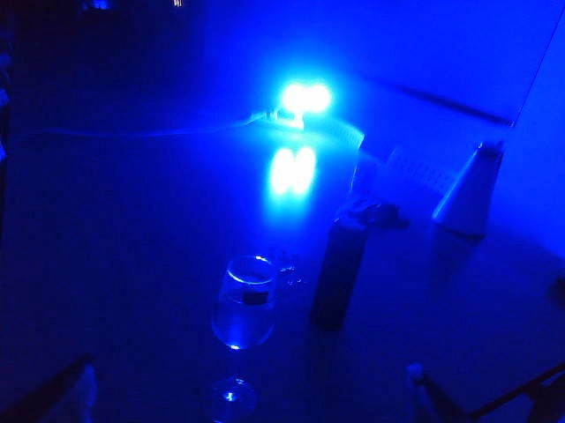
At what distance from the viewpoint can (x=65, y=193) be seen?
103.6 cm

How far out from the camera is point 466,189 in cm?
121.4

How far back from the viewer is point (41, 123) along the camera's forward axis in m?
1.468

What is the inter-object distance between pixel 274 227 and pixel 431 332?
18.34 inches

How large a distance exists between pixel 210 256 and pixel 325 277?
0.295 metres

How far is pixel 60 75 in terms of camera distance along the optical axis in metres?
2.188

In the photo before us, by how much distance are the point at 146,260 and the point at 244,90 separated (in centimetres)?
169.7

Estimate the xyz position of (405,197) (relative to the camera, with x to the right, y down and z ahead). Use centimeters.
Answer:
(42.3, -5.4, 146.8)

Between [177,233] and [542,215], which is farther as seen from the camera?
[542,215]

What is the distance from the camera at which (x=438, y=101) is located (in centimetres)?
171.5

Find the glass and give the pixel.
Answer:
(243, 310)

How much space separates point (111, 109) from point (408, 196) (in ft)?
4.404

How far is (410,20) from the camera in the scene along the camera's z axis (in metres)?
1.799

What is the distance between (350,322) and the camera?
2.524 feet

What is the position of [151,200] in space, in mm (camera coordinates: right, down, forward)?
(-374, -33, 1083)

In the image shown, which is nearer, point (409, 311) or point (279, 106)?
point (409, 311)

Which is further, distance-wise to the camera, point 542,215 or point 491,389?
point 542,215

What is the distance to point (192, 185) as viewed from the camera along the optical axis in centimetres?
122.2
